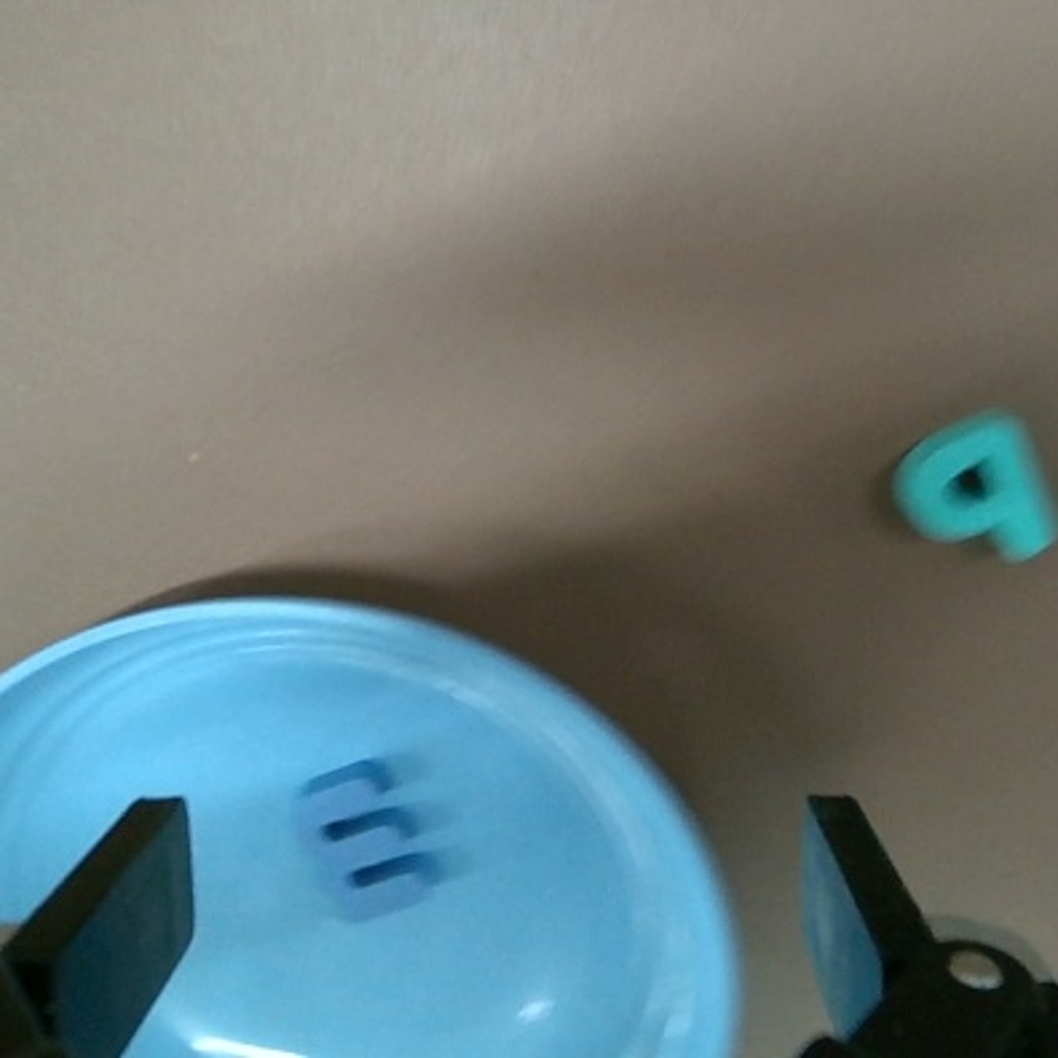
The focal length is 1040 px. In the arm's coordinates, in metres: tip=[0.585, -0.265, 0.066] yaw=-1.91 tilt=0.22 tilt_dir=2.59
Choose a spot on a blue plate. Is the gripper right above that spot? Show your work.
Blue plate: at (585, 767)
Spot straight below the gripper: (524, 664)
Offset right in the image ≈ 0.012 m
Offset up in the image ≈ -0.031 m
Image right, in the arm's axes = (cos(yaw), sin(yaw)) = (cos(-1.91), sin(-1.91)) = (-0.333, -0.943)
Image up, in the arm's axes = (-sin(yaw), cos(yaw)) = (0.943, -0.333)
Move = offset right × image right + offset up × image up = 0.012 × (-0.333, -0.943) + (-0.031) × (0.943, -0.333) = (-0.033, -0.001) m
New position = tip + move = (0.585, -0.265) + (-0.033, -0.001) = (0.552, -0.266) m
Distance to move = √((-0.033)² + (-0.001)²) = 0.033 m
Lined up (within 0.02 m)? 0.033 ≥ 0.02, so no
